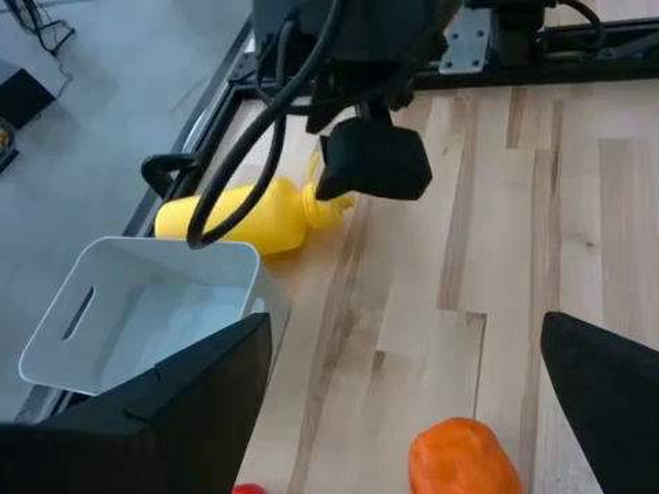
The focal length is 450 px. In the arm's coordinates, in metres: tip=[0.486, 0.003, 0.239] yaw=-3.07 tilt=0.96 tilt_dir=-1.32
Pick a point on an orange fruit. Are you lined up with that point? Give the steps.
Orange fruit: pixel (466, 454)
Spot straight below the gripper: (467, 455)
Gap right in the image ≈ -0.001 m
Gap up in the image ≈ 0.001 m
Image right, in the arm's axes = (cos(yaw), sin(yaw)) = (cos(-3.07), sin(-3.07)) = (-0.997, -0.072)
Image up, in the arm's axes = (-sin(yaw), cos(yaw)) = (0.072, -0.997)
Move = gap right * image right + gap up * image up = -0.001 * (-0.997, -0.072) + 0.001 * (0.072, -0.997) = (0.001, -0.001) m
Goal = tip + move = (0.486, 0.003) + (0.001, -0.001) = (0.487, 0.002) m
Distance to move = sqrt(0.001^2 + (-0.001)^2) = 0.001 m
Lined up (within 0.02 m)? 0.001 < 0.02, so yes
